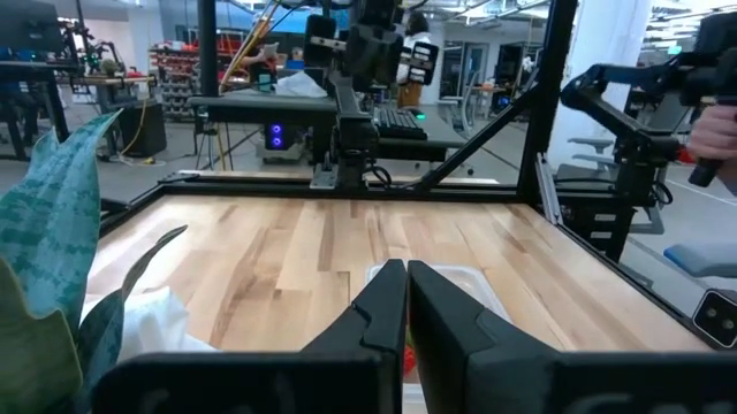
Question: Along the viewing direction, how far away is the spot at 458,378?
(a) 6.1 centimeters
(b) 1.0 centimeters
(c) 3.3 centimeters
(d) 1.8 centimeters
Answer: (a) 6.1 centimeters

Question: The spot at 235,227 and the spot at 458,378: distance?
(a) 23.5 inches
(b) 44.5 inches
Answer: (a) 23.5 inches

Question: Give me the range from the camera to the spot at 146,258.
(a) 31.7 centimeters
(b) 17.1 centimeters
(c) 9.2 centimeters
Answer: (b) 17.1 centimeters

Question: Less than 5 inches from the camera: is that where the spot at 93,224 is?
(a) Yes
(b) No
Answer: (b) No

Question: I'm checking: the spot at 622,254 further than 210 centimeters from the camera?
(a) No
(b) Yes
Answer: (a) No

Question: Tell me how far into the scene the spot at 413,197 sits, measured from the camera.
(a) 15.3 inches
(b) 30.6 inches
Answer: (b) 30.6 inches

